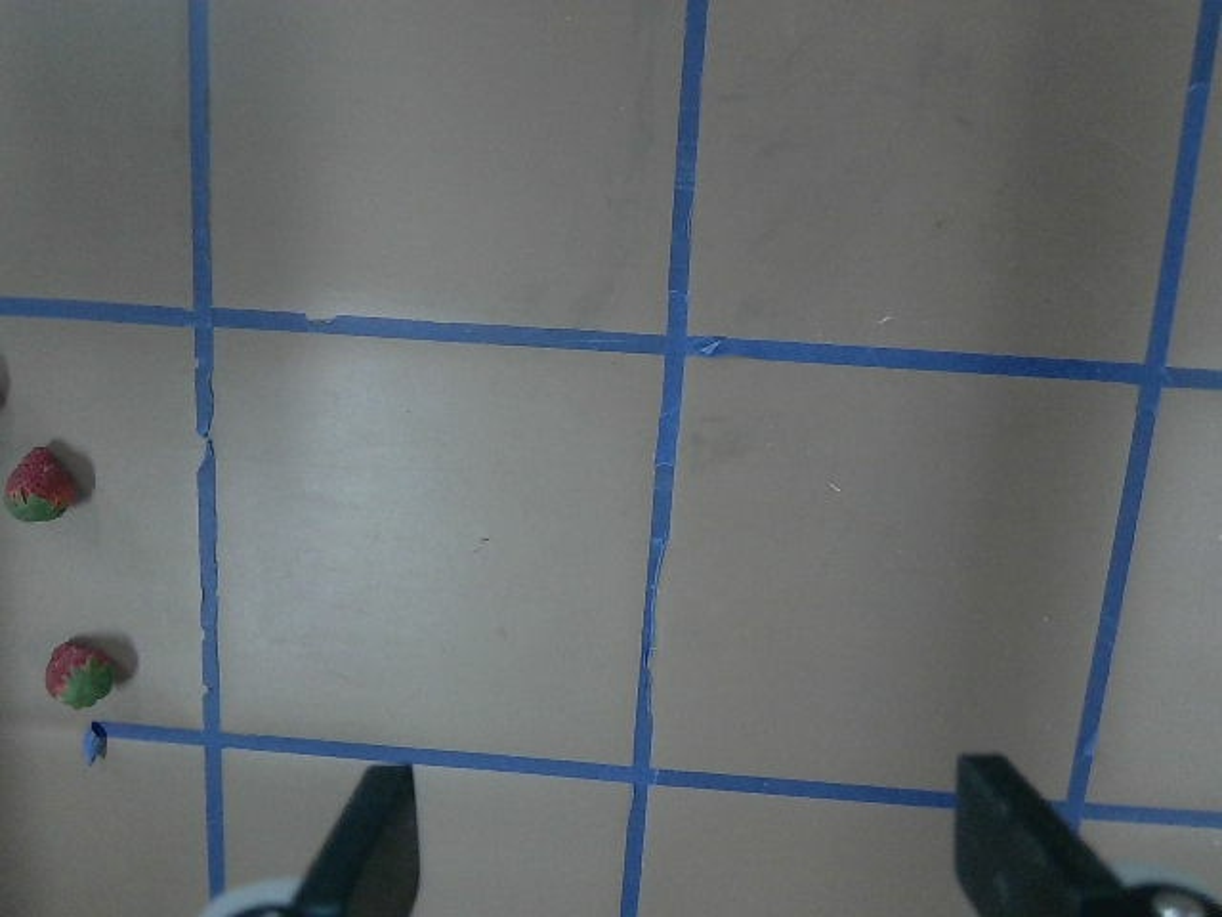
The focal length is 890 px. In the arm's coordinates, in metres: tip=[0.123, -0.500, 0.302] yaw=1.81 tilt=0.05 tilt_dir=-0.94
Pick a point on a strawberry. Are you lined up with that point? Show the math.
Strawberry: at (41, 488)
Where the gripper would land: (670, 499)
Offset right in the image ≈ -0.324 m
Offset up in the image ≈ 0.014 m
Image right, in the arm's axes = (cos(yaw), sin(yaw)) = (cos(1.81), sin(1.81)) = (-0.237, 0.972)
Image up, in the arm's axes = (-sin(yaw), cos(yaw)) = (-0.972, -0.237)
Move = offset right * image right + offset up * image up = -0.324 * (-0.237, 0.972) + 0.014 * (-0.972, -0.237) = (0.063, -0.318) m
Target = tip + move = (0.123, -0.500) + (0.063, -0.318) = (0.186, -0.818) m
Distance to move = sqrt(0.063^2 + (-0.318)^2) = 0.324 m
Lined up (within 0.02 m)? 0.324 >= 0.02, so no
